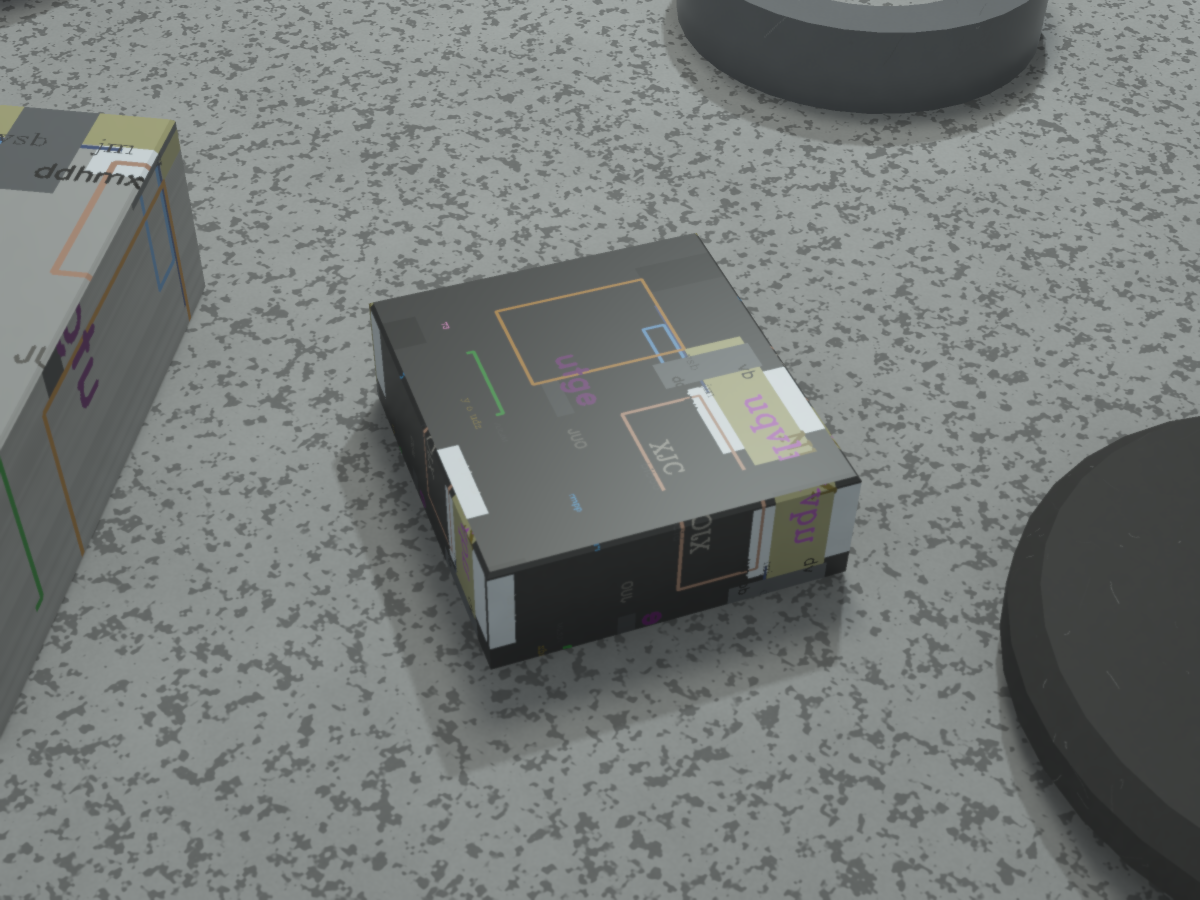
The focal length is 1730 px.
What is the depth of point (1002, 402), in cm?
37.3
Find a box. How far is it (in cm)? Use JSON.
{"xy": [608, 446], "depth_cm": 32.3}
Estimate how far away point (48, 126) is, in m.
0.36
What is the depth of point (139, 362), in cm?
35.6
